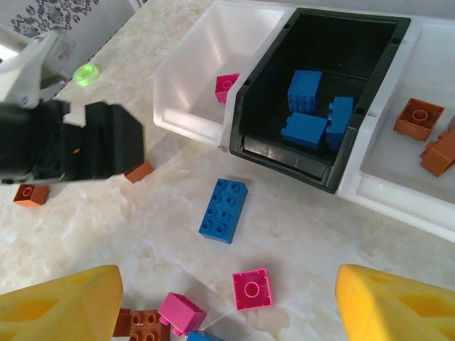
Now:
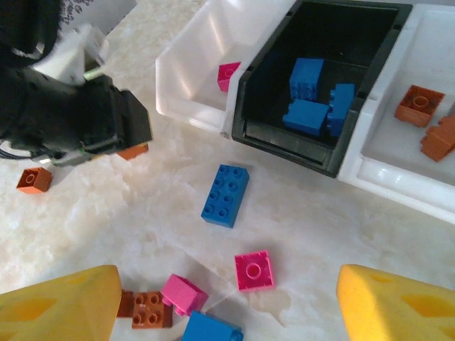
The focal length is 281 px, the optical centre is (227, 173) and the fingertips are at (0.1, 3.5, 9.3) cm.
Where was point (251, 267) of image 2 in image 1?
[249, 285]
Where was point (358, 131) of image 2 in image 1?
[357, 147]
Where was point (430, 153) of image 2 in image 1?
[430, 168]
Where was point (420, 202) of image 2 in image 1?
[419, 219]
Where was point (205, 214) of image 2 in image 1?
[202, 229]
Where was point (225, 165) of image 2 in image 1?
[222, 180]
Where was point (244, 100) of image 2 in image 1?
[242, 114]
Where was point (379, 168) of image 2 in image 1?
[378, 184]
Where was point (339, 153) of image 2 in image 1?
[338, 169]
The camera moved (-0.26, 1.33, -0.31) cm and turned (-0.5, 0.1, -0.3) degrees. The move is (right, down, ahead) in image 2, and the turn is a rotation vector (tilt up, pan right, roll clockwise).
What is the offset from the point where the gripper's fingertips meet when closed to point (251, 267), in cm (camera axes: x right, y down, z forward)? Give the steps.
In image 1: (249, 285)
Lens distortion: small, but the parallax is too slight for a reliable depth
Estimated depth ≈ 25.2 cm
Right of the camera = (x - centre x) * depth / focal length = (251 - 227) * 25.2 / 281 = 2.2 cm
Down from the camera = (y - centre y) * depth / focal length = (267 - 173) * 25.2 / 281 = 8.4 cm
From the fingertips = (right, down, depth) - fingertips = (2.2, 8.4, 25.2) - (0.1, 3.5, 9.3) = (2.1, 4.9, 15.9) cm
Between the fingers? no
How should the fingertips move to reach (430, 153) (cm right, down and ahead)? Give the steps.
In image 1: (430, 168)
Lens distortion: small
Corrected for the turn = (430, 168) rotated by (0.5, -0.1, 0.3) degrees = (429, 167)
Shift in y = 167 - 153 = 14 px
Pixels from centre = 167 - 173 = -6 px
Depth = (focal length * move down - pixels from centre * move ahead) / shift = (281 * 1.33 - (-6) * (-0.31)) / 14 = (373.73 - 1.86) / 14 = 371.87 / 14 = 26.6 cm
Right of the camera ≈ 19.5 cm
Down from the camera ≈ -1.9 cm
From the fingertips = (right, down, depth) - fingertips = (19.5, -1.9, 26.6) - (0.1, 3.5, 9.3) = (19.4, -5.4, 17.3) cm
Between the fingers? no
